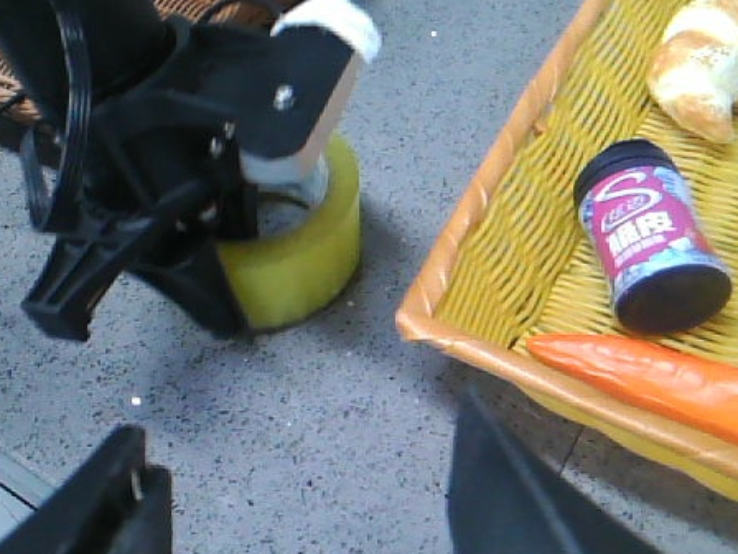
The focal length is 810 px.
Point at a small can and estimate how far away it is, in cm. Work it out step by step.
Location: (667, 279)
Edge pixels: (603, 152), (689, 327)
Size in pixels = √((689 - 603)² + (327 - 152)²) = 195 px
True size ≈ 8.7 cm
Distance = focal length × true size / size in pixels = 810 × 8.7 / 195 = 36.1 cm
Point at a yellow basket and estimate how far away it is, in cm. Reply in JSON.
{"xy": [511, 274], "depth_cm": 36.1}
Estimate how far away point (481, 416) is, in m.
0.111
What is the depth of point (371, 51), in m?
0.291
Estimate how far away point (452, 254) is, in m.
0.331
